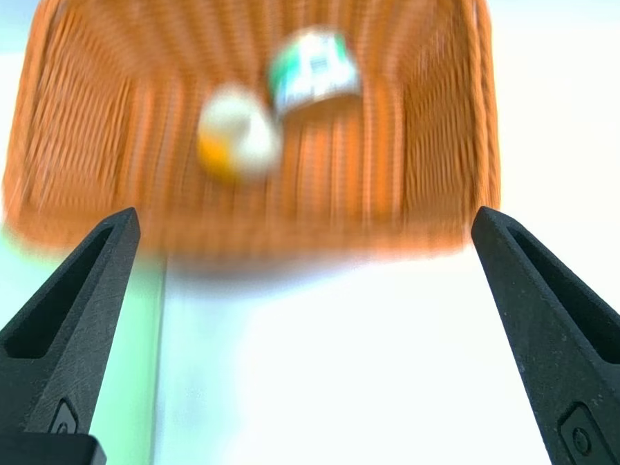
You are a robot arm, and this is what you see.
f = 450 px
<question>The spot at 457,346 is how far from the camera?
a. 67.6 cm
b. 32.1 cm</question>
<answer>b</answer>
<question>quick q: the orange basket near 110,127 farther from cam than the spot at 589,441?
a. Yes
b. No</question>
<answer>a</answer>
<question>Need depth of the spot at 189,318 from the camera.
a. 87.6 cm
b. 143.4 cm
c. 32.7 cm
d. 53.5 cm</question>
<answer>c</answer>
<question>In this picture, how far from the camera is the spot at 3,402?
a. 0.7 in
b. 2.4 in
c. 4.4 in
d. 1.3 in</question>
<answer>b</answer>
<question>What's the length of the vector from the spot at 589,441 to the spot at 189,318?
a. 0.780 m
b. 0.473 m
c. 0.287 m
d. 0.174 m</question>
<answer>c</answer>
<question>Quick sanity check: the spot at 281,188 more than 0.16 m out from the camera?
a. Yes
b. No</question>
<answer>a</answer>
